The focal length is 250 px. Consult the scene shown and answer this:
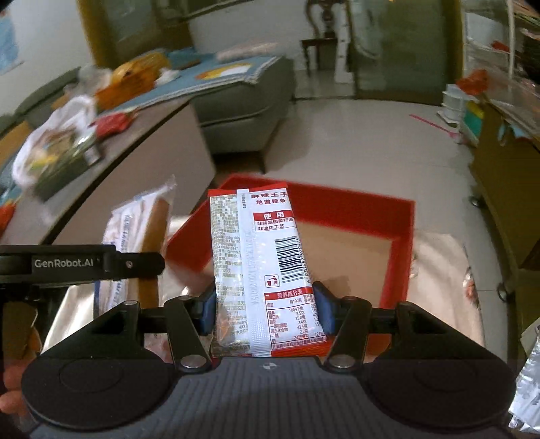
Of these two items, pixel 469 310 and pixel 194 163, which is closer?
pixel 469 310

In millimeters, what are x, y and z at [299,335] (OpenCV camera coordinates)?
(14, 50, 111)

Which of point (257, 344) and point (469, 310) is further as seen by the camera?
point (469, 310)

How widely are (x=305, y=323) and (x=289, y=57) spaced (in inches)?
52.87

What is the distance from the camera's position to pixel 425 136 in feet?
3.30

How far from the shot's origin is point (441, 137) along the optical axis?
0.98 meters

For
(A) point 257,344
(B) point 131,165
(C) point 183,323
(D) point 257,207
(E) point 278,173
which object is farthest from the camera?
(E) point 278,173

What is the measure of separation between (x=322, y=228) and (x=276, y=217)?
0.22 m

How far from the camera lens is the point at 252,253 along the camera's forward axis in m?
0.14

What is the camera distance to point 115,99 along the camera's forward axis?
0.89 meters

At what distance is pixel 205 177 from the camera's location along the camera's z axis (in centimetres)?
79.8

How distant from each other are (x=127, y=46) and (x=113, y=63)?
234mm

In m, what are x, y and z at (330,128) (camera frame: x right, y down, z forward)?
(0.313, -0.514, 1.193)

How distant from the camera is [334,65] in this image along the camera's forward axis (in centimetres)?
216.3

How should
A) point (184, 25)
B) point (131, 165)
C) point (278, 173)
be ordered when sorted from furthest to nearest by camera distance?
1. point (184, 25)
2. point (278, 173)
3. point (131, 165)

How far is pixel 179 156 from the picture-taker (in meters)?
0.65

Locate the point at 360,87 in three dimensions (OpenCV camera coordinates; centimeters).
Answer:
(61.7, -95.6, 143.8)

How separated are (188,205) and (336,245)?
51.7 centimetres

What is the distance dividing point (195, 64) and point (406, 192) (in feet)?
4.74

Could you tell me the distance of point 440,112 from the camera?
3.766 feet

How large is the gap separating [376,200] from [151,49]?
218.7 cm

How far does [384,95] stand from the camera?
1.39 m

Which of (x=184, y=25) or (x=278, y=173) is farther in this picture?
(x=184, y=25)
